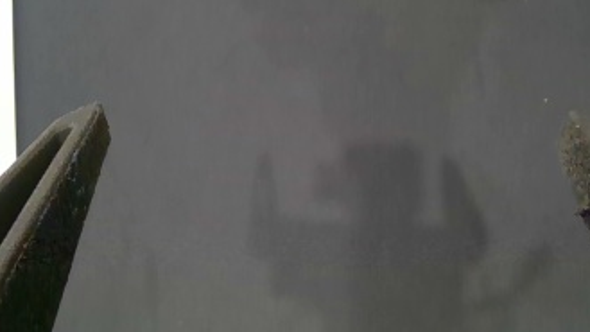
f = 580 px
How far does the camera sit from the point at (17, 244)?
8.3 centimetres
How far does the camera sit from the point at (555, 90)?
32.5 centimetres
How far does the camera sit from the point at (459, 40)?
33.0 centimetres
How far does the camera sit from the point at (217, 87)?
35.1 centimetres
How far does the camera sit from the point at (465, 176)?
33.5 centimetres
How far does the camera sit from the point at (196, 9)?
34.9 centimetres
